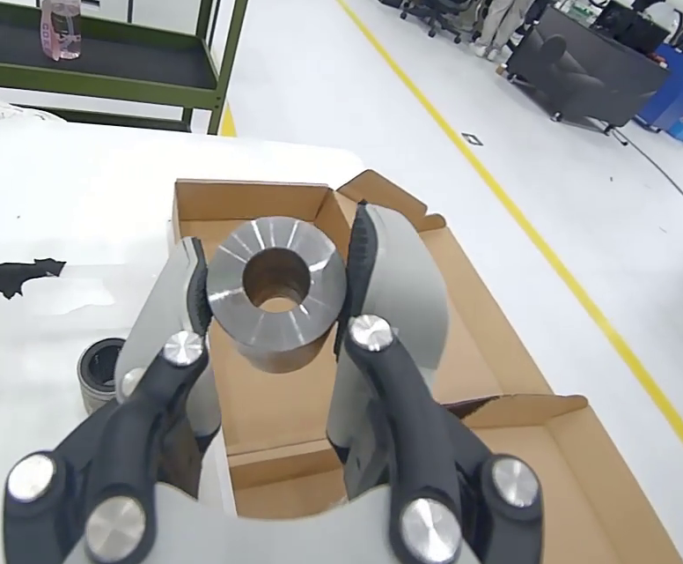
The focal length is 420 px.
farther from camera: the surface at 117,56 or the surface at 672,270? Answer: surface at 672,270
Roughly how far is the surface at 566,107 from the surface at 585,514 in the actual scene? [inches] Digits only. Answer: 124.7
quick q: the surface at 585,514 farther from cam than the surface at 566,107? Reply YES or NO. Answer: NO
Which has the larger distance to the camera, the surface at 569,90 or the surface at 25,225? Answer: surface at 569,90
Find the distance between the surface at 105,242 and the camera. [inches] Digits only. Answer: 18.5
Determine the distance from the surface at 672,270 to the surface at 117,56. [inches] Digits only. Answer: 103.5
